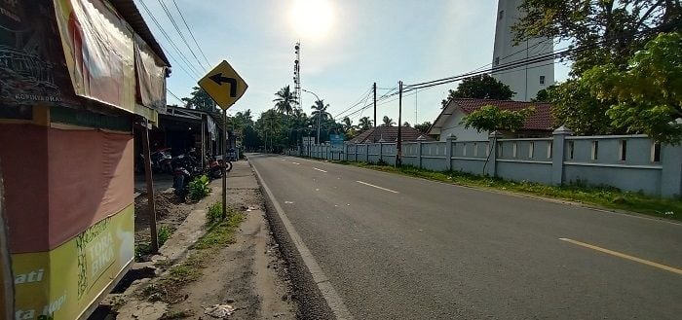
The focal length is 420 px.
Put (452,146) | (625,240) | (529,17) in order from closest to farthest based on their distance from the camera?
(625,240)
(529,17)
(452,146)

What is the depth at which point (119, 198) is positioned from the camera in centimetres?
446

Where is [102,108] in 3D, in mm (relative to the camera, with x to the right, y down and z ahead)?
(-2093, -454, 3701)

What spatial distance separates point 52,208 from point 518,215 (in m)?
8.61

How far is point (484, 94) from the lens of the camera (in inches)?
1847

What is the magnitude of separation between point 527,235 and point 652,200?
713cm

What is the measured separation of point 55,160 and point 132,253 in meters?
2.43

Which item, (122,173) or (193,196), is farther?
(193,196)

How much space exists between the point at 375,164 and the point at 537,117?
1320 cm

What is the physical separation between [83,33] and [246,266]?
341cm

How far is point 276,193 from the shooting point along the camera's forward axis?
13.3 metres

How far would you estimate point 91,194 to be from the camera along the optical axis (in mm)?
3600

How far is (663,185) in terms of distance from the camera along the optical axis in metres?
11.9

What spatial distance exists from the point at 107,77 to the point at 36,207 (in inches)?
48.1

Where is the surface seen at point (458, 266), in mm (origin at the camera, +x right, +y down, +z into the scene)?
(1446, 1320, 5188)

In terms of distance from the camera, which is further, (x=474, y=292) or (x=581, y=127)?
(x=581, y=127)

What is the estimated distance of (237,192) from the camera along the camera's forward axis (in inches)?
543

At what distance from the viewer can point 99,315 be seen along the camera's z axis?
3.80 m

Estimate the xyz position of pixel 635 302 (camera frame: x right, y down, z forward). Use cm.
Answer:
(283, 138, 405)

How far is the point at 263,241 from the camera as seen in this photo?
6.86m

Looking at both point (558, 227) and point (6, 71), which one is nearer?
point (6, 71)

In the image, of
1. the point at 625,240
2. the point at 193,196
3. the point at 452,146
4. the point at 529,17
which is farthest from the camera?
the point at 452,146

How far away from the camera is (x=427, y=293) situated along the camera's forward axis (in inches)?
171
